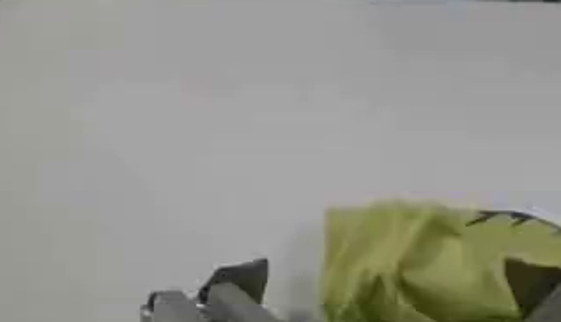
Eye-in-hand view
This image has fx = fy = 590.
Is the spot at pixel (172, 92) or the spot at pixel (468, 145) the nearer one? spot at pixel (468, 145)
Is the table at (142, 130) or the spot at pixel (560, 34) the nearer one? table at (142, 130)
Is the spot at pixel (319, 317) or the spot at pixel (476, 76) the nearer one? spot at pixel (319, 317)
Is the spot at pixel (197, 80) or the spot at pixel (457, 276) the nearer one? spot at pixel (457, 276)
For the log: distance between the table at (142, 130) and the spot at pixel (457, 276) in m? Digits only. 0.219
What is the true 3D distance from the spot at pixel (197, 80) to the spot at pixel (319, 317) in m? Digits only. 0.241
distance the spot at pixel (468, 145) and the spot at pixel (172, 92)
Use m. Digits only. 0.204
